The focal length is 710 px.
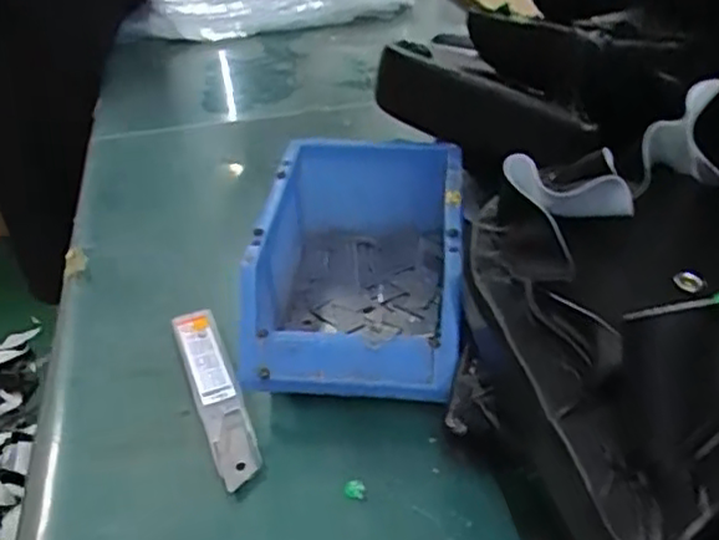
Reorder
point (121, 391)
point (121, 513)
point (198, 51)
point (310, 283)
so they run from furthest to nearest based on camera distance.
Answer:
point (198, 51)
point (310, 283)
point (121, 391)
point (121, 513)

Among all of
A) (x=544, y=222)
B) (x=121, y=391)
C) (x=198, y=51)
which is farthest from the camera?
(x=198, y=51)

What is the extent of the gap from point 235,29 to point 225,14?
2.3 centimetres

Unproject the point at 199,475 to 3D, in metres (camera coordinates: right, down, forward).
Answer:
(-0.083, 0.107, 0.370)

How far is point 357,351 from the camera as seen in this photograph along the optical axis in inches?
15.12

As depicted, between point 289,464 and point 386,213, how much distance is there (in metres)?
0.20

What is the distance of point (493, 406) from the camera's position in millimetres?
335

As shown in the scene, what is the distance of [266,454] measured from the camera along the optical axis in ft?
1.26

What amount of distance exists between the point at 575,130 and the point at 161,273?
285mm

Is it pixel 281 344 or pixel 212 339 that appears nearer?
pixel 281 344

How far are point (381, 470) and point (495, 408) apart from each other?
0.243 feet

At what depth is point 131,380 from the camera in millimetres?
427

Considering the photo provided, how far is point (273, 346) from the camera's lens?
384 millimetres

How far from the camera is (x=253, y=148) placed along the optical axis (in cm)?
67.0

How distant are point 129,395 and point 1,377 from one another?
107.3 cm

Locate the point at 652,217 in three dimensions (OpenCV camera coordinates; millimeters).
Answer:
(148, -27, 362)

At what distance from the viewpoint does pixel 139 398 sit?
416 mm

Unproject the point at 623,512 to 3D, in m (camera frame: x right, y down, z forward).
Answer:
(0.083, 0.076, 0.225)

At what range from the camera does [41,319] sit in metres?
1.43

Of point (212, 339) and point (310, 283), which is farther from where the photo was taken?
point (310, 283)

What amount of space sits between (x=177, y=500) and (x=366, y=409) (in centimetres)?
10.7

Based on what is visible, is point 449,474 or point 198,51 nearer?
point 449,474

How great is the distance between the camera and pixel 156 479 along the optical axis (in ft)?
1.22
